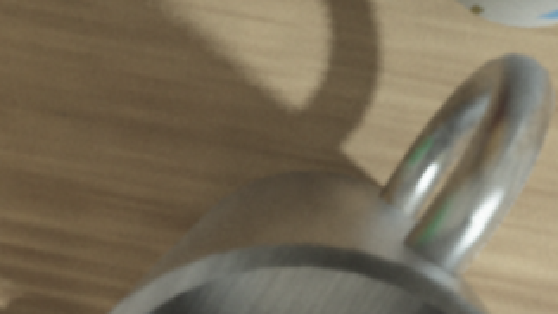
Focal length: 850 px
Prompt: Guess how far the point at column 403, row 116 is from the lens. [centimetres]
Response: Roughly 21 centimetres.

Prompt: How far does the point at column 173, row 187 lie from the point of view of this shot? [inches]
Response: The depth is 8 inches.

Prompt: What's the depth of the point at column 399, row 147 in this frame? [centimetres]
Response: Close to 21 centimetres.

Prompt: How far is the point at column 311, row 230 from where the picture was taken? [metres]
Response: About 0.12 metres from the camera.

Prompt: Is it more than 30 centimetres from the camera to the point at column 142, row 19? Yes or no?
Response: No

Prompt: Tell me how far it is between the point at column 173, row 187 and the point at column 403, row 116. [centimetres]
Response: Close to 6 centimetres.

